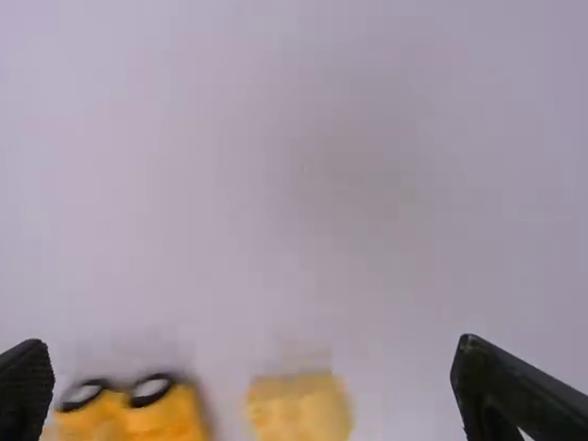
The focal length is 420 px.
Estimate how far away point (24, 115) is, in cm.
23.2
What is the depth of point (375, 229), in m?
0.193
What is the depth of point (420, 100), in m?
0.175
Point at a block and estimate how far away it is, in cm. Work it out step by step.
Position in the image: (300, 415)
Opposite edges: (247, 417), (351, 412)
Size in the image = sqrt((351 - 247)^2 + (417 - 412)^2) = 104 px
Real size: about 5.4 cm
Distance = focal length * real size / size in the image = 420 * 5.4 / 104 = 21.8 cm
